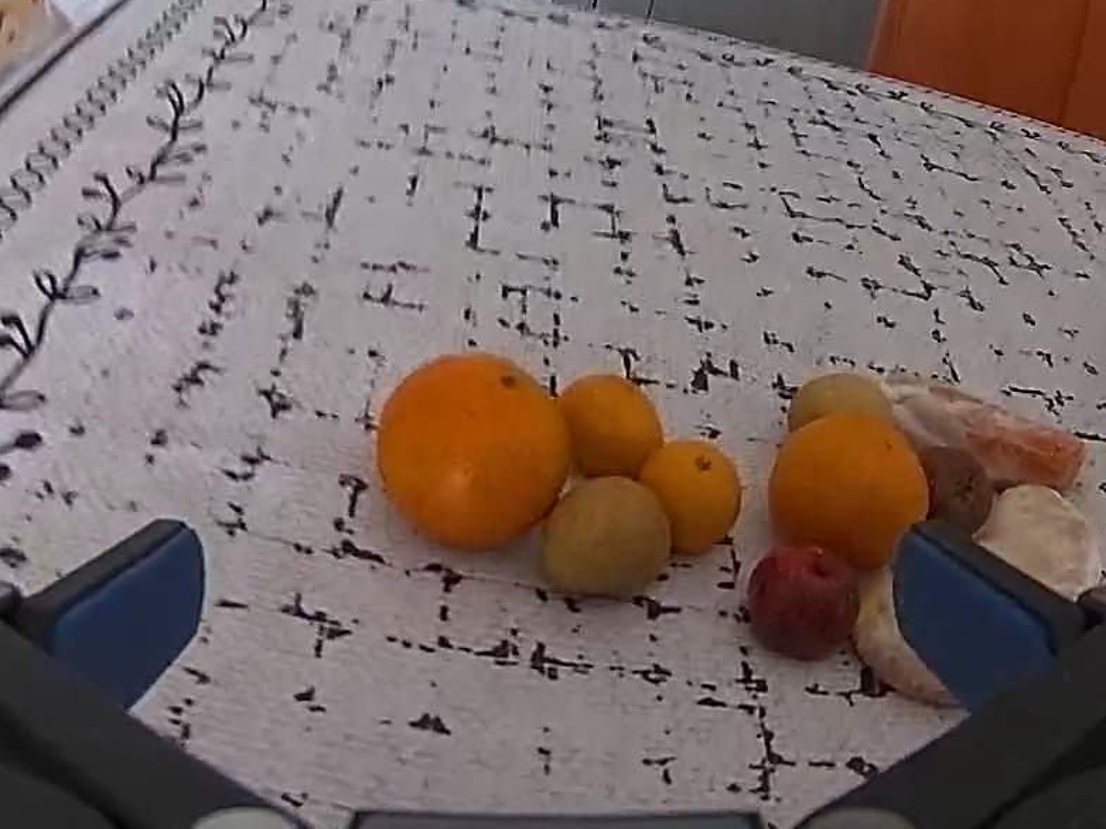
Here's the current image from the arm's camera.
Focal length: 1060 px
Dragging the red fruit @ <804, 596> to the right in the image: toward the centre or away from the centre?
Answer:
away from the centre
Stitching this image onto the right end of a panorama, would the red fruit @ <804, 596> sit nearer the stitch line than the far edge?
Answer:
no
